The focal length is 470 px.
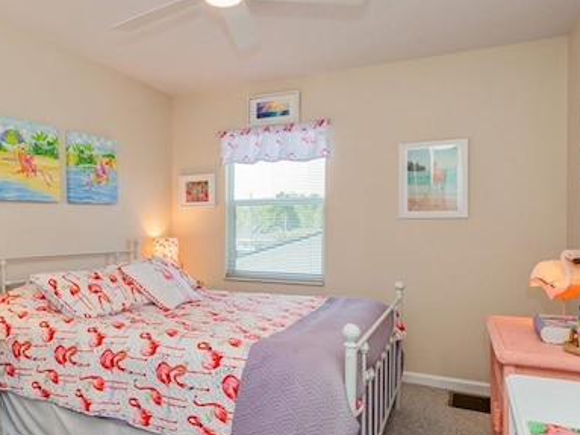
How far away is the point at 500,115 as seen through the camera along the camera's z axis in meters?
3.64

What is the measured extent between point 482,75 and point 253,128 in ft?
5.77

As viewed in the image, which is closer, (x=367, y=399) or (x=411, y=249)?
(x=367, y=399)

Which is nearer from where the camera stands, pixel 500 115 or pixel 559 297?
pixel 559 297

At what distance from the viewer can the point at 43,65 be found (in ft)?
9.92

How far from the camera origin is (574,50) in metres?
3.33

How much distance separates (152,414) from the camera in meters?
1.93

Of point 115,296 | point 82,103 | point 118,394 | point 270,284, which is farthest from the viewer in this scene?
point 270,284

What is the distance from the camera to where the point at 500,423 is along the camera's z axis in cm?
218

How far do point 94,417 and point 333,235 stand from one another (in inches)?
95.9

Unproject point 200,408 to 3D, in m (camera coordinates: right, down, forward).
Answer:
(-0.37, 0.79, 1.84)

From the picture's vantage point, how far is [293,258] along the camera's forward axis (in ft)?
13.5

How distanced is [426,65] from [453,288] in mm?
1681

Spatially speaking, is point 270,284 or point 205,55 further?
point 270,284

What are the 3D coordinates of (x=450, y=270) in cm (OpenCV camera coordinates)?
(116, 41, 370)

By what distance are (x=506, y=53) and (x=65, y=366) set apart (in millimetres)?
3520

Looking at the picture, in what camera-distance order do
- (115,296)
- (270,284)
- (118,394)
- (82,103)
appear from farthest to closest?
(270,284) → (82,103) → (115,296) → (118,394)

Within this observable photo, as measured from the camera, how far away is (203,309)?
286 cm

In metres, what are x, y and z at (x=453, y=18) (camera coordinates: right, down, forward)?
(0.97, -1.21, 3.16)

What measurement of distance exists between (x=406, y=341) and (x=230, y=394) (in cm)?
231

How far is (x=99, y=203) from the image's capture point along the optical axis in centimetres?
347

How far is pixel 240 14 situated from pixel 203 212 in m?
2.26

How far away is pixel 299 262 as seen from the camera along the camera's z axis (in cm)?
410
